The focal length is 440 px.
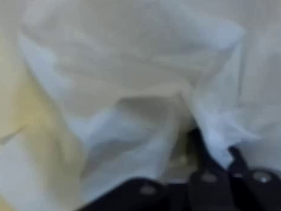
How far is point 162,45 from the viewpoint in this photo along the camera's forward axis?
14.2cm

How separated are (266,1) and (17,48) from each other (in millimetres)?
84

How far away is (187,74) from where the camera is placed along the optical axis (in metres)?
0.14

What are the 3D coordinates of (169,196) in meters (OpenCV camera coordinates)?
(0.008, 0.026, 0.125)

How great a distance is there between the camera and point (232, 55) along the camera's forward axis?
0.14 metres

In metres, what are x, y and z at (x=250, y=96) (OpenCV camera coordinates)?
(0.036, -0.003, 0.144)

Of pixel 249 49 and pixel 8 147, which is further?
pixel 8 147

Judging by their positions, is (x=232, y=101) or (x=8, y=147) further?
(x=8, y=147)

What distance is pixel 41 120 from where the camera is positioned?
6.46 inches

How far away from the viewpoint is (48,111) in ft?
0.53

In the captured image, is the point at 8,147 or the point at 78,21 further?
the point at 8,147

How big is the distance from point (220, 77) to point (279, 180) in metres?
0.04

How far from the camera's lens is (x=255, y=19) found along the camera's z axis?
0.14m

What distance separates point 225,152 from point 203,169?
1.6 centimetres

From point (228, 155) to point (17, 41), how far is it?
0.265 feet

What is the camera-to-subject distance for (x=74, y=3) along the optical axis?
13.8cm

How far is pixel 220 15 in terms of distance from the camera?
13.9 centimetres
